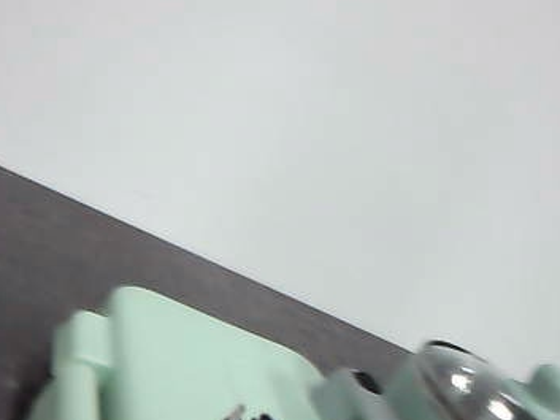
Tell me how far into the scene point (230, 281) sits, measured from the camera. 80.6 cm.
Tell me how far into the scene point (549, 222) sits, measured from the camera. 93.8 cm.
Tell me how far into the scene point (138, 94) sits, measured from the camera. 72.0 cm.
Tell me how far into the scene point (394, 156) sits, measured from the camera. 83.0 cm.
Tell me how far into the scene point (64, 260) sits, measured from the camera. 61.5 cm.
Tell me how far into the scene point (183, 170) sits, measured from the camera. 76.8 cm.
